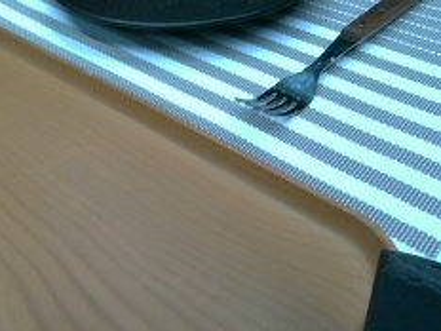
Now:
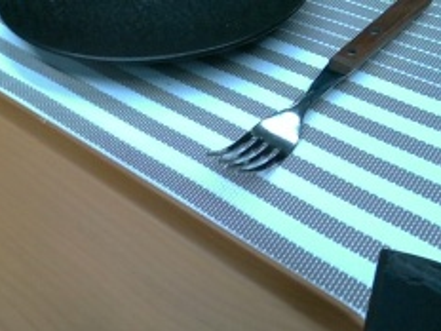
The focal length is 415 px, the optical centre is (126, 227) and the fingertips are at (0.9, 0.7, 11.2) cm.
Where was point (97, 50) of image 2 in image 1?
[134, 18]
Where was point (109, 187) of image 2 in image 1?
[147, 128]
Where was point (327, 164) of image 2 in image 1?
[340, 115]
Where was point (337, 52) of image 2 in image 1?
[348, 24]
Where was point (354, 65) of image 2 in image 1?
[364, 36]
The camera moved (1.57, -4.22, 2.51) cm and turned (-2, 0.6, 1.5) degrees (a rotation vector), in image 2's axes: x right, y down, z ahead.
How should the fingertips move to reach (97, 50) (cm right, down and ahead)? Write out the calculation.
Match in image 1: (134, 18)
Lens distortion: small
With the camera's turn undone = (134, 18) rotated by (2, -0.6, -1.5) degrees = (124, -1)
Parallax in y = -1 − 50 = -51 px
Pixels from centre = -1 − 227 = -228 px
Depth = (focal length × move down − pixels from centre × move ahead) ÷ parallax = (415 × (-4.22) − (-228) × 2.51) ÷ (-51) = (-1751.3 − (-572.28)) ÷ (-51) = -1179.02 ÷ (-51) = 23.1 cm
Right of the camera = (x − centre x) × depth ÷ focal length = (97 − 126) × 23.1 ÷ 415 = -1.6 cm
Down from the camera = (y − centre y) × depth ÷ focal length = (50 − 227) × 23.1 ÷ 415 = -9.9 cm
From the fingertips = (right, down, depth) − fingertips = (-1.6, -9.9, 23.1) − (0.9, 0.7, 11.2) = (-2.5, -10.6, 11.9) cm
Would the fingertips close on that exact spot? no
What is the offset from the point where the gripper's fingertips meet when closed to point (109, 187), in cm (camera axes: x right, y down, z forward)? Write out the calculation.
Match in image 1: (147, 128)
Lens distortion: small
With the camera's turn undone = (147, 128) rotated by (2, -0.6, -1.5) degrees = (140, 112)
Parallax in y = 112 − 187 = -75 px
Pixels from centre = 112 − 227 = -115 px
Depth = (focal length × move down − pixels from centre × move ahead) ÷ parallax = (415 × (-4.22) − (-115) × 2.51) ÷ (-75) = (-1751.3 − (-288.65)) ÷ (-75) = -1462.65 ÷ (-75) = 19.5 cm
Right of the camera = (x − centre x) × depth ÷ focal length = (109 − 126) × 19.5 ÷ 415 = -0.8 cm
Down from the camera = (y − centre y) × depth ÷ focal length = (187 − 227) × 19.5 ÷ 415 = -1.9 cm
From the fingertips = (right, down, depth) − fingertips = (-0.8, -1.9, 19.5) − (0.9, 0.7, 11.2) = (-1.7, -2.6, 8.3) cm
Would the fingertips close on that exact spot? no
